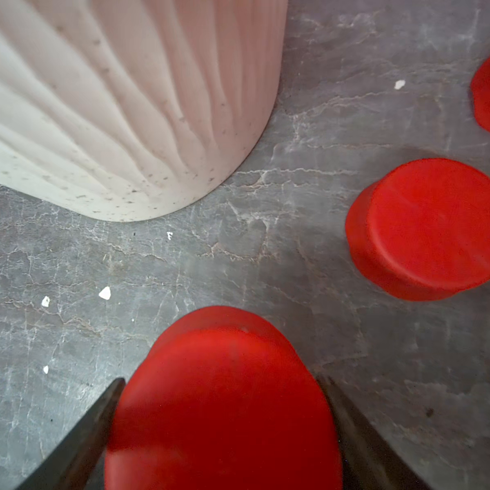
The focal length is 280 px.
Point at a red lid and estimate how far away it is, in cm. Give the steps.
Location: (223, 415)
Endpoints: (121, 398), (324, 398)
Apparent size = 324 − 121 = 203 px
Actual size ≈ 5.8 cm
Distance from the camera = focal length × actual size ÷ apparent size = 280 × 5.8 ÷ 203 = 8.0 cm
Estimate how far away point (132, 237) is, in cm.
20.0
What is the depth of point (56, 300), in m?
0.202
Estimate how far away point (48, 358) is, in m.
0.193
